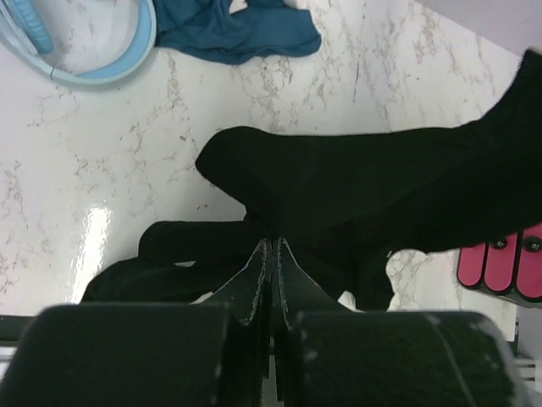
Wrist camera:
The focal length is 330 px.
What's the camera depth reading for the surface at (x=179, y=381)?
2.9 centimeters
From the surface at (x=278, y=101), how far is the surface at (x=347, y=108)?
14.2 centimeters
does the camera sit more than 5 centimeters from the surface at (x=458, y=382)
No
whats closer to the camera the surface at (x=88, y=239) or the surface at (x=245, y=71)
The surface at (x=88, y=239)
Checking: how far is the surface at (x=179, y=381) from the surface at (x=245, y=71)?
58.0 centimeters
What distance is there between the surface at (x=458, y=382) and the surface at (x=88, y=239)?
51.1 centimeters
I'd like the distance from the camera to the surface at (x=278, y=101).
57.6 centimeters
